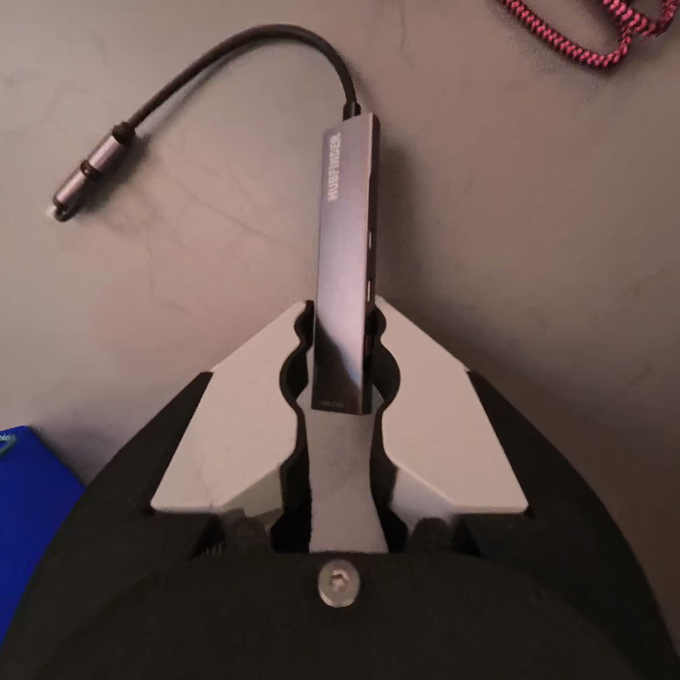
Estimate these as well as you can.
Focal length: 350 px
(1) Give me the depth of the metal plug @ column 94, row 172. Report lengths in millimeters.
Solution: 167 mm
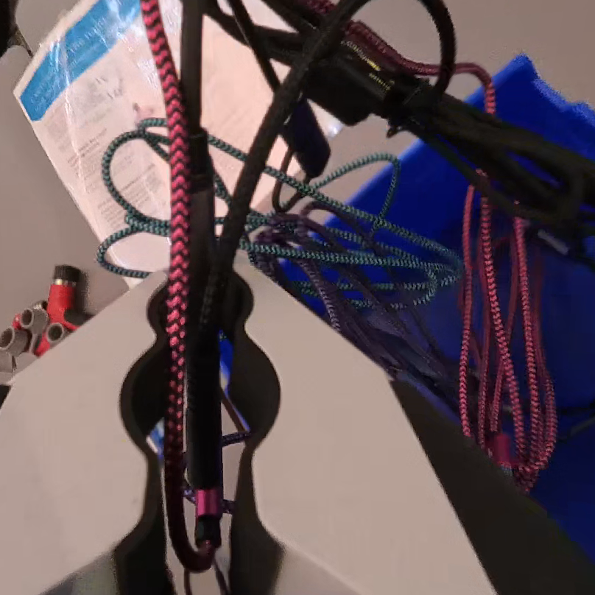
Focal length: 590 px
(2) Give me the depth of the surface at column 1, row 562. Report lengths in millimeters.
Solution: 61 mm
